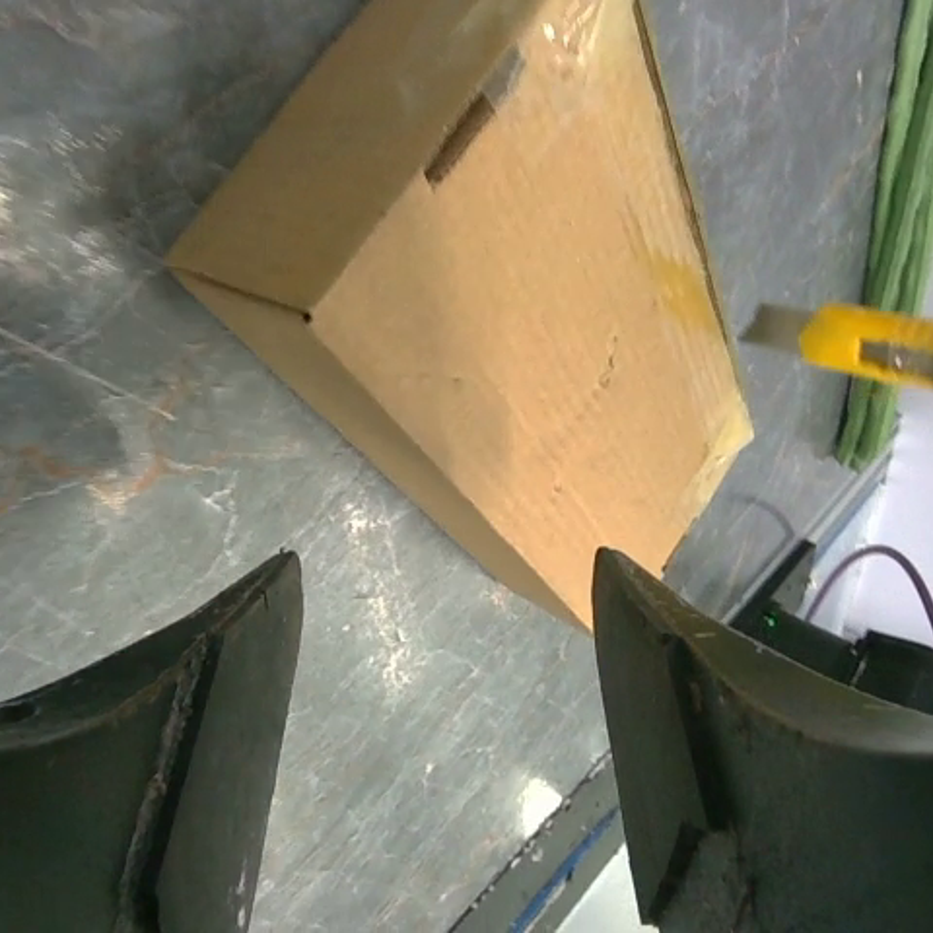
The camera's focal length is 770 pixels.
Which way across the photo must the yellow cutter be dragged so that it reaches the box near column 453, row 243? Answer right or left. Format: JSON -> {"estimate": "left"}
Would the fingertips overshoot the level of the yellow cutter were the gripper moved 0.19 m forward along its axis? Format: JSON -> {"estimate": true}
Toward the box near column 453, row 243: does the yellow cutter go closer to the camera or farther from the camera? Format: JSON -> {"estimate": "closer"}
